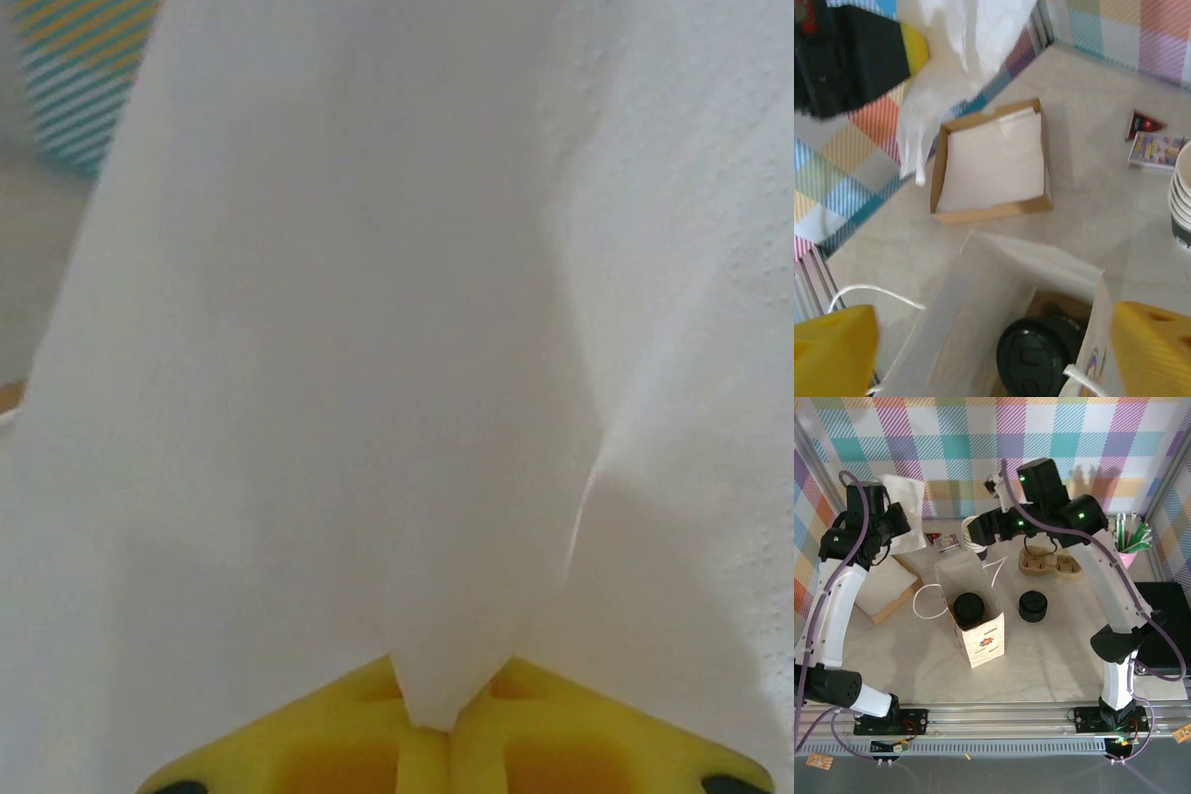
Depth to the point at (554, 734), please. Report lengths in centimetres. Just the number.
7.0
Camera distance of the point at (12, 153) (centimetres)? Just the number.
57.4
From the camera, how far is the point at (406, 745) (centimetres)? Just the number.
6.9
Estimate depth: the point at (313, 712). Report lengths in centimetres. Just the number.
7.5
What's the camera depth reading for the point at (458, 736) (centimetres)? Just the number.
7.0
